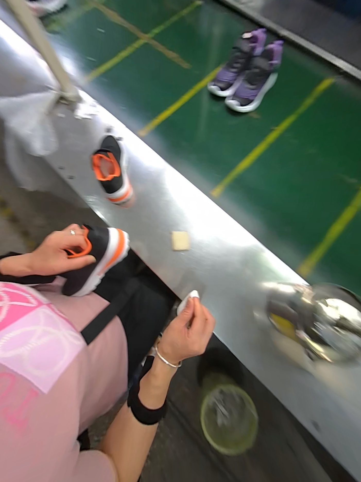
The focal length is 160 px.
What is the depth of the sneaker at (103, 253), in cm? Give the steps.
Opposite edges: (110, 227), (78, 296)
Actual size across the line of sight ≈ 17.3 cm
Size in the image = √((110 - 78)² + (296 - 227)²) = 76 px
Depth = focal length · actual size / size in the image = 160 · 17.3 / 76 = 36.4 cm
